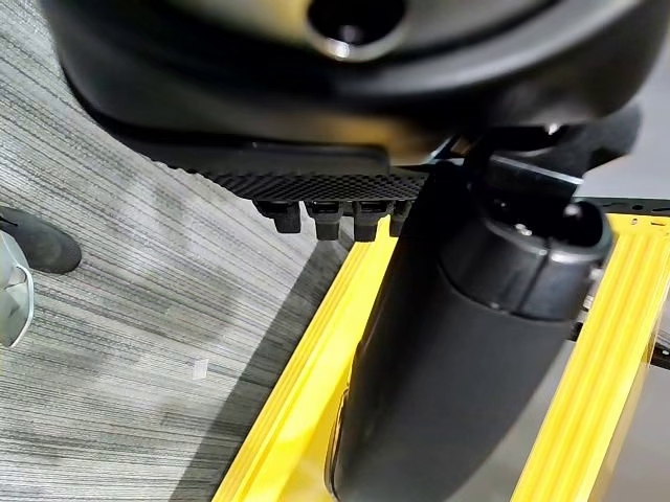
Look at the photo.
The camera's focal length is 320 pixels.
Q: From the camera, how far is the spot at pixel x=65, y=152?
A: 43.3 centimeters
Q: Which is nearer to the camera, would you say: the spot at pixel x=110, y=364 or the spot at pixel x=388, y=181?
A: the spot at pixel x=388, y=181
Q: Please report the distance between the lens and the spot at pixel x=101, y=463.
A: 54.5 centimeters
